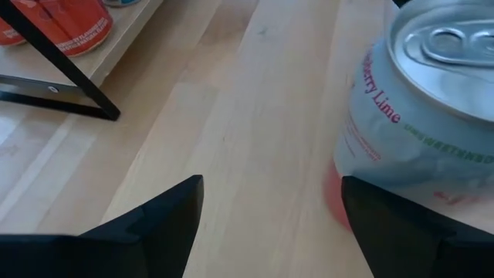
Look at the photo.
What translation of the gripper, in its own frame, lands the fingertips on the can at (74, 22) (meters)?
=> Left 0.143 meters / up 0.077 meters / forward 0.110 meters.
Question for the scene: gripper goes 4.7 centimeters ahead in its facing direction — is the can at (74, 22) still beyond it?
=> Yes.
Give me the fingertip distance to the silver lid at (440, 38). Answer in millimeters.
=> 81 millimeters.
